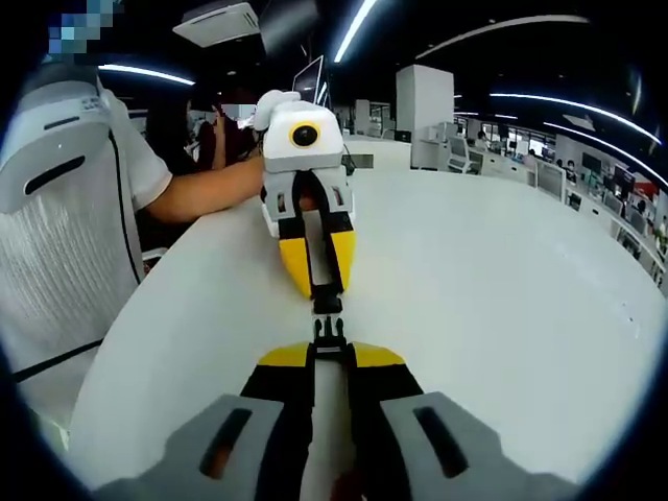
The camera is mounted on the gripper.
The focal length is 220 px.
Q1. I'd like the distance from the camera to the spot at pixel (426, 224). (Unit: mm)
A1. 280 millimetres or so.

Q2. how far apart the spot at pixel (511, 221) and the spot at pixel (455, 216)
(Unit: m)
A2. Estimated: 0.127 metres.

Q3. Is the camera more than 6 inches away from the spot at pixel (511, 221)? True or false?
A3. true

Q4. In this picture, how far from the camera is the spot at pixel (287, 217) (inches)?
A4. It's about 7.4 inches away.

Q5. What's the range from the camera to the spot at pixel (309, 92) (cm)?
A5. 67.9 centimetres.

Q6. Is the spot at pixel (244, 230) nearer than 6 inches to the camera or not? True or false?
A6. false

